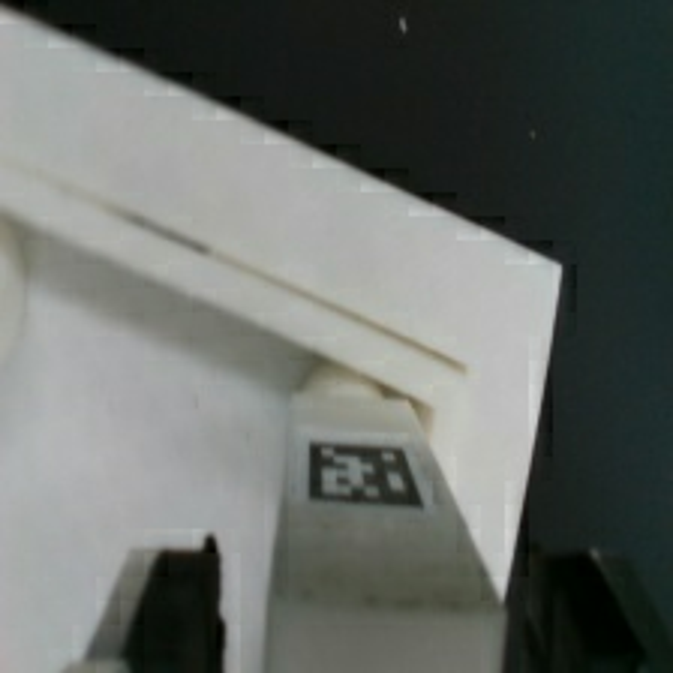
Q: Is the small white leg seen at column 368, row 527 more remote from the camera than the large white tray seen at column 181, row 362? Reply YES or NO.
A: NO
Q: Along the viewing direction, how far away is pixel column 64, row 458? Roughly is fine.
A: 15 centimeters
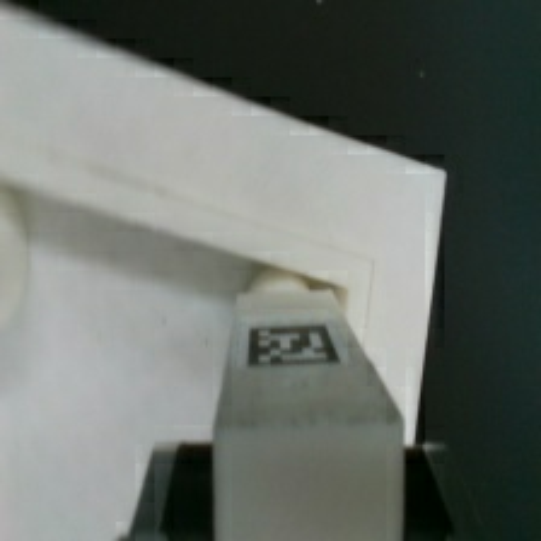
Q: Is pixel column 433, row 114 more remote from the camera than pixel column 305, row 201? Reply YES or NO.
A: YES
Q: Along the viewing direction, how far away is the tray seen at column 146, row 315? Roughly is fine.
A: 15 centimeters
